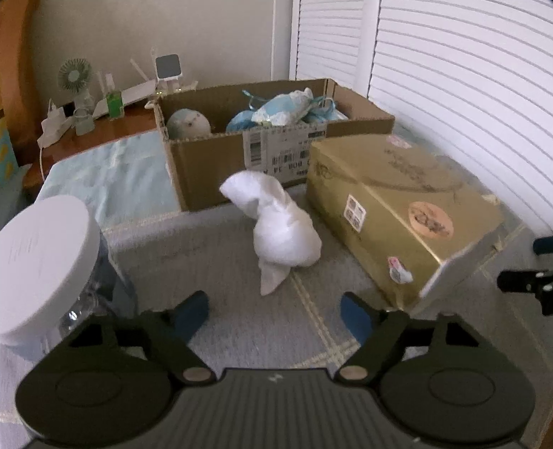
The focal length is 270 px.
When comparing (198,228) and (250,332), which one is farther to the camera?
(198,228)

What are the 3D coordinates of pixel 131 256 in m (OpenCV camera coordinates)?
(-0.112, 0.024, 0.182)

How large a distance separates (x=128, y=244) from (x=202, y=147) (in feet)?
0.323

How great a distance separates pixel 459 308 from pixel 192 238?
208mm

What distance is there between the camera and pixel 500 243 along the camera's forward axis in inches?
7.41

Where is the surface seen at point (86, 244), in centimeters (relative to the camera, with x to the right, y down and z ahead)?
(-8.9, 0.9, 10.2)

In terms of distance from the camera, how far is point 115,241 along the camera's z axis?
0.193m

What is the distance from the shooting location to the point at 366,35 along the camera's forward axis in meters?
0.414

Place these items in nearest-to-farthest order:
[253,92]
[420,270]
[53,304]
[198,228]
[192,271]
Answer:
1. [53,304]
2. [420,270]
3. [192,271]
4. [198,228]
5. [253,92]

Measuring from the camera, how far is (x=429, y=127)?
37.0 cm

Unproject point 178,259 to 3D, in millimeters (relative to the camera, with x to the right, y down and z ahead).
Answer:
(-71, 25, 184)

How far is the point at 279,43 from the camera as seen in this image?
2.554 feet

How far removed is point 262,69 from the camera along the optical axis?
84.2 cm

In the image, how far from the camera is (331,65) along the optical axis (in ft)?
2.040

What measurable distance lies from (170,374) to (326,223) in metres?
0.172

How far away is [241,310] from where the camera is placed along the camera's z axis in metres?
0.157

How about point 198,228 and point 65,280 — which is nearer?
point 65,280

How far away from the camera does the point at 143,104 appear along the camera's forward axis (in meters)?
0.648

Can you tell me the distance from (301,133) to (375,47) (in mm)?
386

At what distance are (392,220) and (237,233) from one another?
0.115 meters

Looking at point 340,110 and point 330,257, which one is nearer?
point 330,257

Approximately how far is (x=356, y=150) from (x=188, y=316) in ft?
0.509

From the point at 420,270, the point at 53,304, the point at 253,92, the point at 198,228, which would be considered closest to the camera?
the point at 53,304
